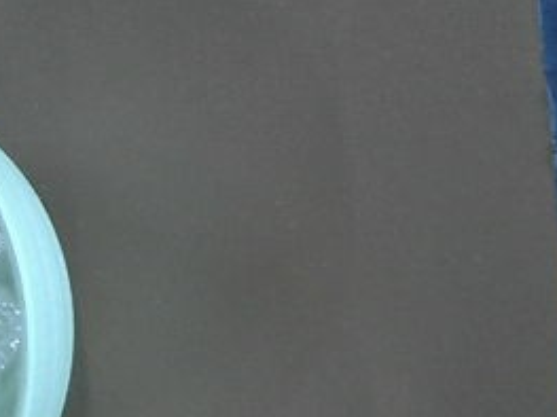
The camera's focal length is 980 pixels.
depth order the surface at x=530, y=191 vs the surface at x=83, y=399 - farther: the surface at x=83, y=399
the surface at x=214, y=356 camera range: 0.266 m
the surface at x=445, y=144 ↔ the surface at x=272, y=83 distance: 0.049 m
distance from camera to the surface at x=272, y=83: 0.260 m
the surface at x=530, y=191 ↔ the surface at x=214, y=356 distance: 0.093 m
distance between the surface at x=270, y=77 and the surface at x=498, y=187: 0.066 m
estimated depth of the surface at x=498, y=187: 0.242 m
